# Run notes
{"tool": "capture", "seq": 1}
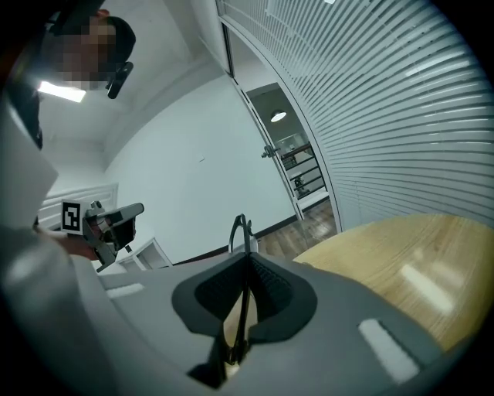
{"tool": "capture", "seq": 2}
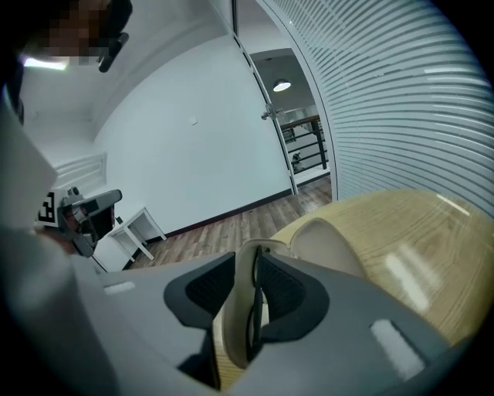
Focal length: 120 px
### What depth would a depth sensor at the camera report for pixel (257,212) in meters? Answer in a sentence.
The picture puts pixel (257,212) at a depth of 1.62 m.

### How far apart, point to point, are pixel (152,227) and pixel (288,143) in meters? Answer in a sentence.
Pixel (152,227) and pixel (288,143) sit about 2.82 m from each other.

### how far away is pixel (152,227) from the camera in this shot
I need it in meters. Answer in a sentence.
Pixel (152,227) sits 1.80 m from the camera.

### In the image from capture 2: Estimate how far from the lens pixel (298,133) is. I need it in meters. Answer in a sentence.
In camera coordinates, pixel (298,133) has a depth of 1.59 m.

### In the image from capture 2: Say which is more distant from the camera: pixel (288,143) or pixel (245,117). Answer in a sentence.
Measured from the camera, the farther of pixel (288,143) and pixel (245,117) is pixel (288,143).

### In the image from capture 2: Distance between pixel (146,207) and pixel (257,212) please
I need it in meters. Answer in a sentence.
The 3D distance between pixel (146,207) and pixel (257,212) comes to 1.95 m.

